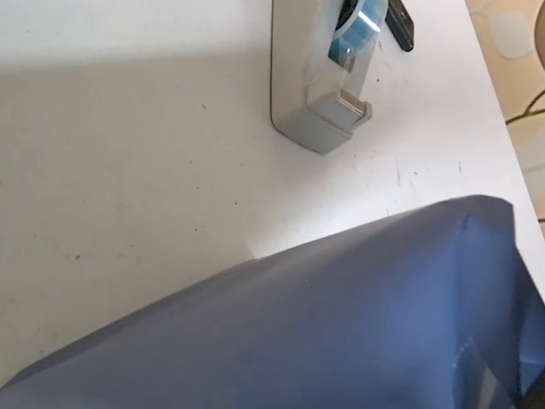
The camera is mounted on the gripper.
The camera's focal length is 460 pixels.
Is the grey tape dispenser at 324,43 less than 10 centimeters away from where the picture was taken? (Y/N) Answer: N
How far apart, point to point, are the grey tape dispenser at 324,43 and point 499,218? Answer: 16.5 centimeters
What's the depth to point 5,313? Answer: 17.1 centimeters
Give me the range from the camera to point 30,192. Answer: 18.4 centimeters
